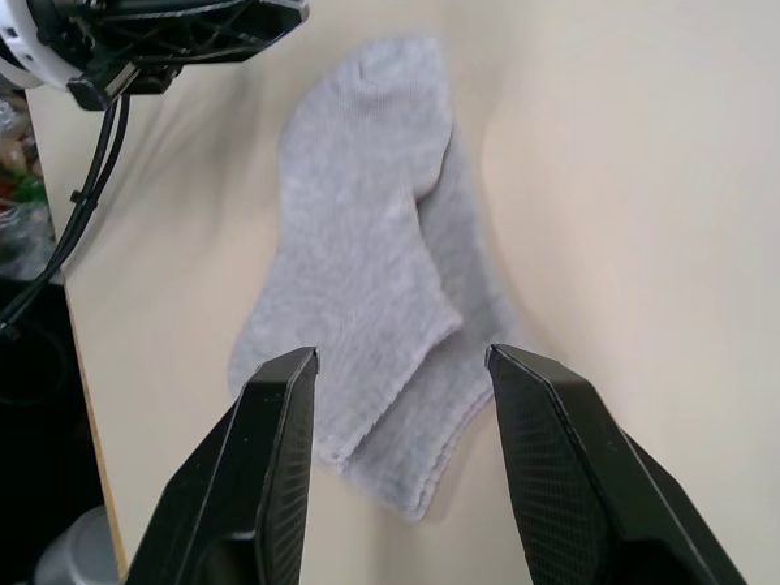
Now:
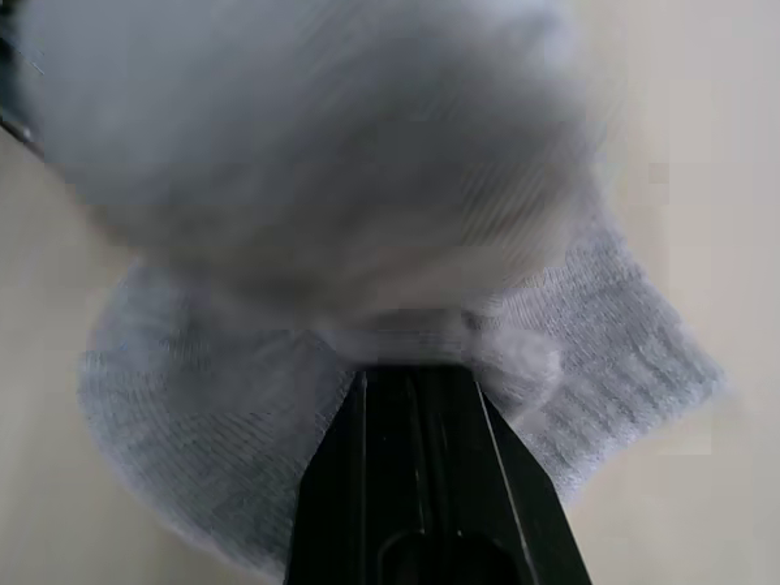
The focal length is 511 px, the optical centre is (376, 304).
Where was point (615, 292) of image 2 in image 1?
[517, 323]
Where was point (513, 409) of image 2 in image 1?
[456, 399]
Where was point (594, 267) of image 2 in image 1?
[505, 309]
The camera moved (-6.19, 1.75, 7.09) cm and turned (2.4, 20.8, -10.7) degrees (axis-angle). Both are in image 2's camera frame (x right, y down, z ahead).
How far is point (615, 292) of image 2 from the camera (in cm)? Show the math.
Match in image 1: (517, 323)
Lens distortion: small
Without the rotation = (517, 323) rotated by (-2.4, -20.8, 10.7) degrees = (321, 352)
Shift in x = 321 - 615 = -294 px
Pixels from centre = 321 - 376 = -55 px
Depth = (focal length · move right - pixels from centre · move ahead) / shift = (511 · (-6.19) - (-55) · 7.09) / (-294) = (-3163.09 - (-389.95)) / (-294) = -2773.14 / (-294) = 9.4 cm
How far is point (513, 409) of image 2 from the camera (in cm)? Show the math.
Match in image 1: (456, 399)
Lens distortion: small
Without the rotation = (456, 399) rotated by (-2.4, -20.8, 10.7) degrees = (247, 419)
Shift in x = 247 - 513 = -266 px
Pixels from centre = 247 - 376 = -129 px
Depth = (focal length · move right - pixels from centre · move ahead) / shift = (511 · (-6.19) - (-129) · 7.09) / (-266) = (-3163.09 - (-914.61)) / (-266) = -2248.48 / (-266) = 8.5 cm
